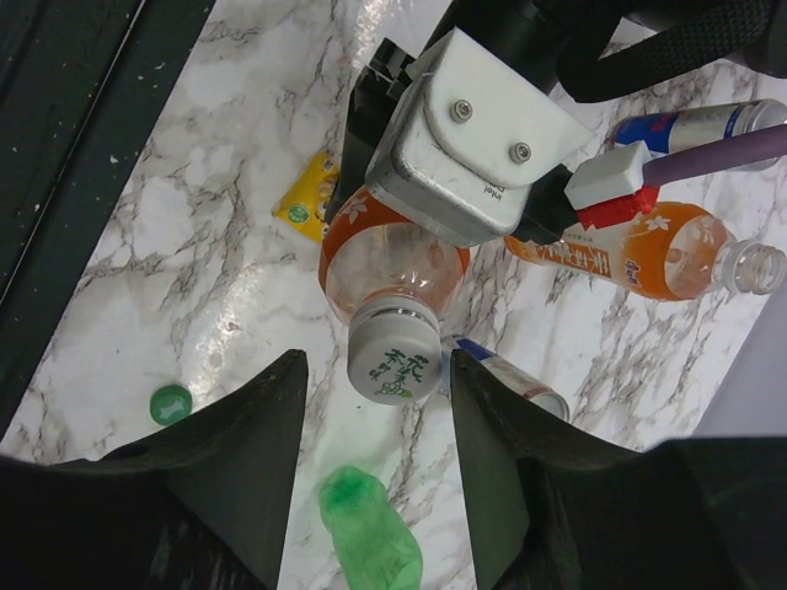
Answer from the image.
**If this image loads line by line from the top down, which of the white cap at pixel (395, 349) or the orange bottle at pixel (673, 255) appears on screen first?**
the orange bottle

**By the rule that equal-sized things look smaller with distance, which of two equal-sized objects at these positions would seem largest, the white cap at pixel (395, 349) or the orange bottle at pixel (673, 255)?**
the white cap

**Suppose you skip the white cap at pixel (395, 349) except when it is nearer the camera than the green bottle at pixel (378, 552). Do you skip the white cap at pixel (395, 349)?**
no

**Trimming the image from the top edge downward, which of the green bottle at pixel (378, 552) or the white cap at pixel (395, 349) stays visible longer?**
the green bottle

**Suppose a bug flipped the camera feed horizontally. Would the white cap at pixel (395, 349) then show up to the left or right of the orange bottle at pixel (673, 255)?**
right

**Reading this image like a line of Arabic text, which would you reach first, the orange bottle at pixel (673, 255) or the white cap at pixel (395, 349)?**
the orange bottle

